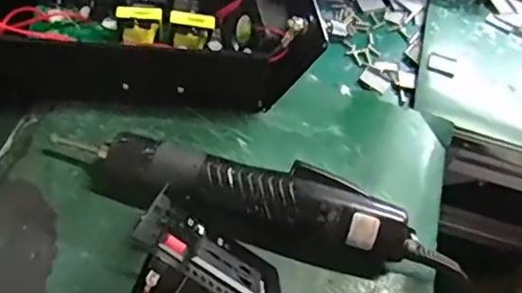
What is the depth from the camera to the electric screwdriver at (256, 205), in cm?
36.7
